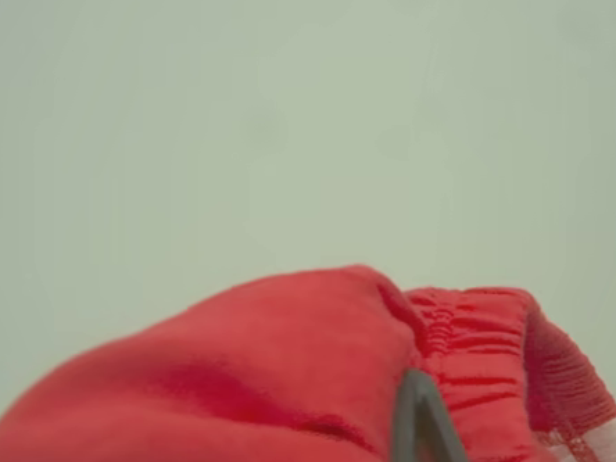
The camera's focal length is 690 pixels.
Could you estimate how far point (304, 144) is from the camera?
Point (304, 144) appears at a camera distance of 53.1 centimeters.
Check if point (570, 169) is closer to camera than point (74, 60). Write 1 for yes and 0 for no.
0
Answer this for the image: point (54, 243) closer to the camera than point (515, 132)? Write 1 for yes and 0 for no.
1
What's the distance from my viewpoint to point (96, 114)?
Relative to the camera, point (96, 114) sits at a depth of 49.9 centimeters.
Depth of point (408, 261) from the viewer?
Looking through the camera, point (408, 261) is about 54.7 centimeters away.
